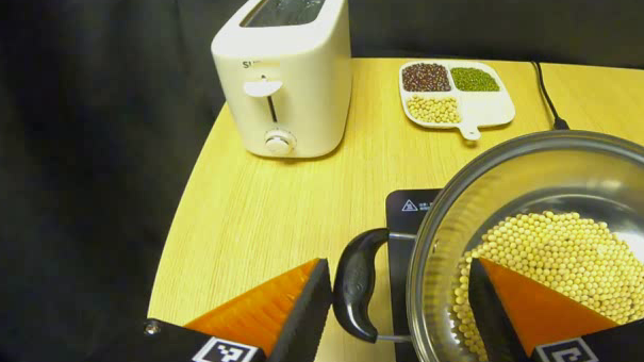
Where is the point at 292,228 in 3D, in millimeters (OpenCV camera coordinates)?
(-31, 53, 334)

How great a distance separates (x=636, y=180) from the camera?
0.17 metres

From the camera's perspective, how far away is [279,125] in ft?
1.11

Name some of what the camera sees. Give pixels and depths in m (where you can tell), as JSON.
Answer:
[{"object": "black induction cooktop", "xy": [415, 214]}, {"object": "white toaster", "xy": [289, 66], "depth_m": 0.281}]

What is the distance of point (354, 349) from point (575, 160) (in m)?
0.24

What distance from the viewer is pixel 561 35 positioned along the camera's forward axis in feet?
1.36

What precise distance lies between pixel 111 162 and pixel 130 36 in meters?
0.23

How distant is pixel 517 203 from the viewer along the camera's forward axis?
0.680ft

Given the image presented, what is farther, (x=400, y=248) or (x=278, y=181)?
(x=278, y=181)

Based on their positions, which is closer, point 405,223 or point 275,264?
point 405,223

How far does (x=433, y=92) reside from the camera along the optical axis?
0.42 m

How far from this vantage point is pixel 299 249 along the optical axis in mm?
319

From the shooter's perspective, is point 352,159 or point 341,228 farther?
point 352,159

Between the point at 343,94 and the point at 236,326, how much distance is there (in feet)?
1.07

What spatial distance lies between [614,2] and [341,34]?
473 millimetres

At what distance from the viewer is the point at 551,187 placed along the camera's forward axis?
0.654 feet

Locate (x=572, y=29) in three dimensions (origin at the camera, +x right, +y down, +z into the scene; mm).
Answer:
(409, -276, 396)

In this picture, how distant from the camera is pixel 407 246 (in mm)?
262
